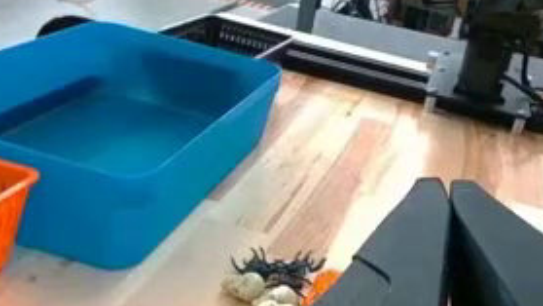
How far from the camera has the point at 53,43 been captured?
564 millimetres

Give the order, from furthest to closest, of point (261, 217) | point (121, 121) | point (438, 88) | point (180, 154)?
1. point (438, 88)
2. point (121, 121)
3. point (261, 217)
4. point (180, 154)

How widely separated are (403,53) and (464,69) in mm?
914

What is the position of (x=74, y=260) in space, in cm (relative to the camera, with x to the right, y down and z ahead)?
(-11.1, 6.1, 40.1)

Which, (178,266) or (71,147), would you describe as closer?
(178,266)

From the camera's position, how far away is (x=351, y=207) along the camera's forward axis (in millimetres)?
495

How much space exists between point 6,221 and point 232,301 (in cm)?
12.7

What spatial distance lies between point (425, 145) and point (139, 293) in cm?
34.7

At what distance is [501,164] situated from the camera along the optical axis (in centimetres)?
60.5

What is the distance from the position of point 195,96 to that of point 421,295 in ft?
1.823

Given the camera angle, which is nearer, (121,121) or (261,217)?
(261,217)

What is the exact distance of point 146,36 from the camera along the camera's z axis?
23.76 inches

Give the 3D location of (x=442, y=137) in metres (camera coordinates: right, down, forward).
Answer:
(0.181, -0.016, 0.650)

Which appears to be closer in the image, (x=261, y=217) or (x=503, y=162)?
(x=261, y=217)

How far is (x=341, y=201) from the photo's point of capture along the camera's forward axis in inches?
19.83

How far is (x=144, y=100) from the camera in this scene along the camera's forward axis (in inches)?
24.70

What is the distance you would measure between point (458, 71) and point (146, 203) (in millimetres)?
506

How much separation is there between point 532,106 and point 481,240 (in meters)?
0.710

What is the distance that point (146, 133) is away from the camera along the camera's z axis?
571 mm

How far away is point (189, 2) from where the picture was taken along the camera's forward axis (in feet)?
13.772

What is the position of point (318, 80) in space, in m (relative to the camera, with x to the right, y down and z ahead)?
(0.058, -0.087, 0.764)

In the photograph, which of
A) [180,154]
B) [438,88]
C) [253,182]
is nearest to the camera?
[180,154]

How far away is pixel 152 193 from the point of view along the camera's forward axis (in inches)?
15.31
